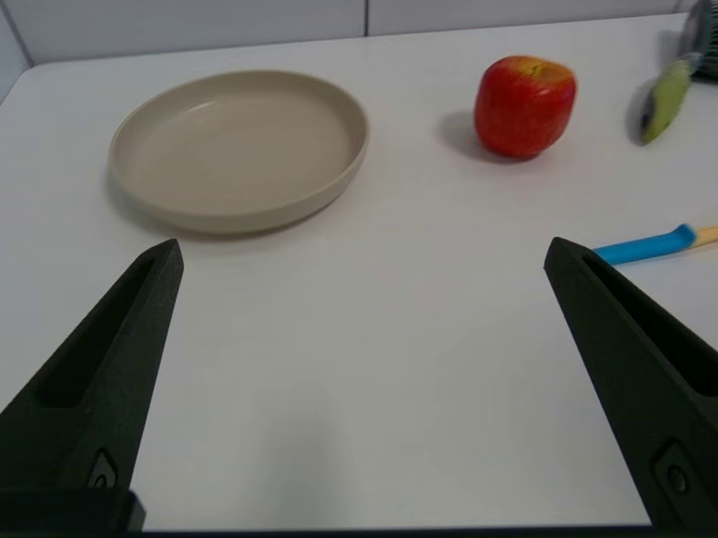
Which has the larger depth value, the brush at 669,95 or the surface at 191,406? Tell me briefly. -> I'd go with the brush at 669,95.
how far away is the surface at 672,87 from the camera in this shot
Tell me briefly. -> 44.2 cm or so.
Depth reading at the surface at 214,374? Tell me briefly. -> It's 27.5 cm away.
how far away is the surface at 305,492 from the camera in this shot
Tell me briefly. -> Depth: 22.9 cm.
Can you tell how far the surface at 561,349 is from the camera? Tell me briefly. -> It's 28.7 cm away.
